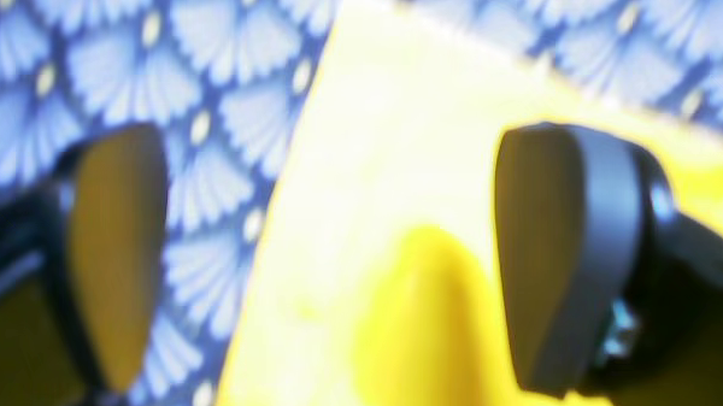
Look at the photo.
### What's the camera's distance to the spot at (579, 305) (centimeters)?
8.4 cm.

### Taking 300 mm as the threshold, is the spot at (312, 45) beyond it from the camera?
No.

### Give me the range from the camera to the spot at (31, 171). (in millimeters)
147 mm.

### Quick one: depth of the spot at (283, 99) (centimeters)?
15.8 cm.

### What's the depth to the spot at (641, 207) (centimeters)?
8.2 cm.

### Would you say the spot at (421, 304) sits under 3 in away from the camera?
No.

